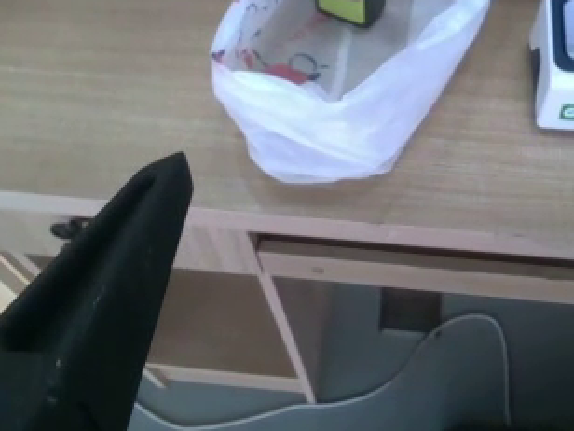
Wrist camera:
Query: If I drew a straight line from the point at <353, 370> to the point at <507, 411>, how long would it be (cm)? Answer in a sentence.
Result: The estimated distance from the point at <507, 411> to the point at <353, 370> is 28 cm.
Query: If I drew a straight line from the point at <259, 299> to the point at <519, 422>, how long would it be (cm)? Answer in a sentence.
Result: The estimated distance from the point at <519, 422> to the point at <259, 299> is 50 cm.
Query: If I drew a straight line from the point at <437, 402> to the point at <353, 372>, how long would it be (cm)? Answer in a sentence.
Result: The estimated distance from the point at <353, 372> to the point at <437, 402> is 16 cm.
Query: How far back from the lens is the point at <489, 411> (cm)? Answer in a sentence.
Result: As far as I can tell, the point at <489, 411> is 108 cm from the camera.
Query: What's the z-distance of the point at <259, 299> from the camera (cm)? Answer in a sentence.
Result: The distance from the camera to the point at <259, 299> is 110 cm.
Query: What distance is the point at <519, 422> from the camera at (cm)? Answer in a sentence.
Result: From where the picture was taken, the point at <519, 422> is about 106 cm away.
